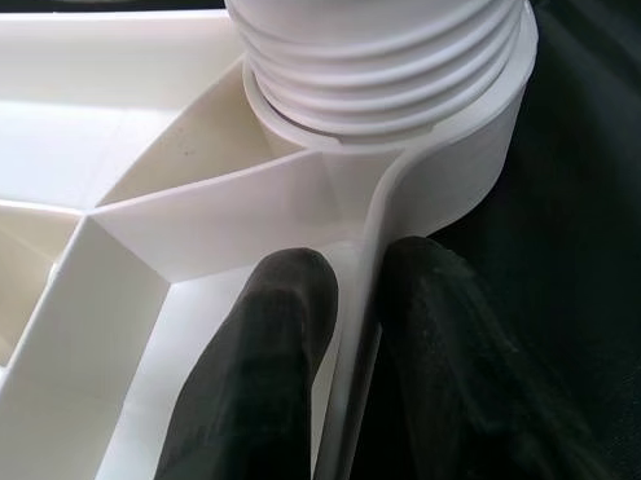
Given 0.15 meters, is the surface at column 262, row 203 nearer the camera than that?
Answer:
yes
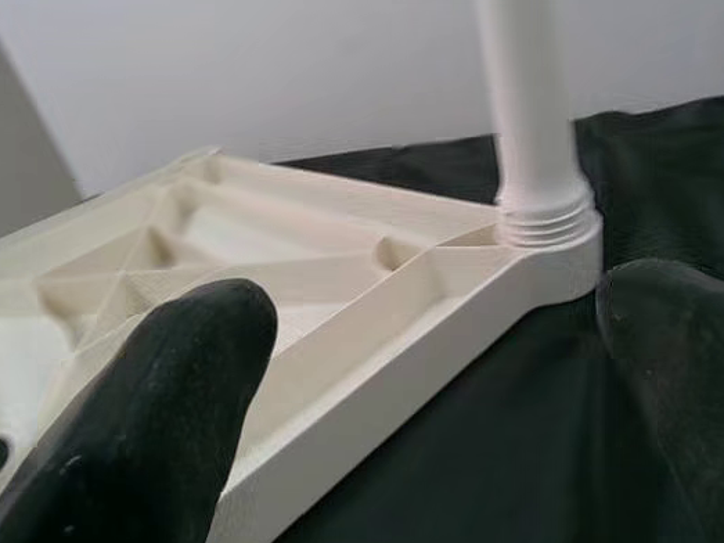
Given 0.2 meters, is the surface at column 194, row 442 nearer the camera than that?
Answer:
yes
